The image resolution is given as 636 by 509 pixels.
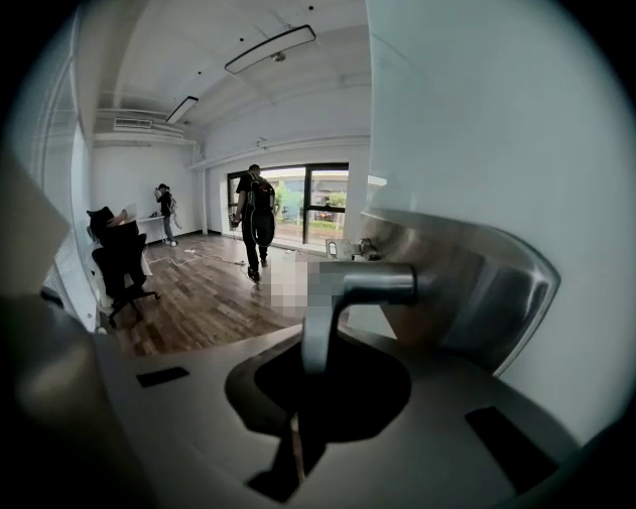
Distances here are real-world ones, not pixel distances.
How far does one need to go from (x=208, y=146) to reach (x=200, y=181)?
3.876 ft

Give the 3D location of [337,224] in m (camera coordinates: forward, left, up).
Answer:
(3.207, -0.413, 0.651)

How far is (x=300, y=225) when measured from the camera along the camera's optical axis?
3.601 meters

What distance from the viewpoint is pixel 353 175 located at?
8.466 feet

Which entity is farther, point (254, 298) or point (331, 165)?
point (331, 165)

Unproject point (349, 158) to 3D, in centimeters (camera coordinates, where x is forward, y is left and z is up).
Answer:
(250.2, -58.1, 177.8)

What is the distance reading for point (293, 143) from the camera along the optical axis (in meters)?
2.483

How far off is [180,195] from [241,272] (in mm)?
4160

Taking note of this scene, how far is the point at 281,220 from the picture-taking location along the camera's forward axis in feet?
12.420

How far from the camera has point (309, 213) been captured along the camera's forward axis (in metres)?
3.401

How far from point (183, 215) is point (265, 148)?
12.160 feet

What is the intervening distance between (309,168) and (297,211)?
1009 millimetres

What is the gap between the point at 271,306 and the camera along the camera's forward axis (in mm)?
1597

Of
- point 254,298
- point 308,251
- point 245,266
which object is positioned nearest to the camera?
point 254,298

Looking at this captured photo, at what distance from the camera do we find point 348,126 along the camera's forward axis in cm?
214.1

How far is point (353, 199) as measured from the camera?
272.8 centimetres

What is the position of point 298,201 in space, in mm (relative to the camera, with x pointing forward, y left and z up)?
(3413, 449, 1250)

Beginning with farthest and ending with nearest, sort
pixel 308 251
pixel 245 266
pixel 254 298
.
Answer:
pixel 308 251 > pixel 245 266 > pixel 254 298

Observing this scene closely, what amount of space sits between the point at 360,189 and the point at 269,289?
2285 mm

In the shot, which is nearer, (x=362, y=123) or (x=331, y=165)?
(x=362, y=123)

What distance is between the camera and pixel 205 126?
3.165 m

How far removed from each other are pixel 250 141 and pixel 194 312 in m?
3.716

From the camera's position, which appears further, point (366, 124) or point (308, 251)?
point (308, 251)
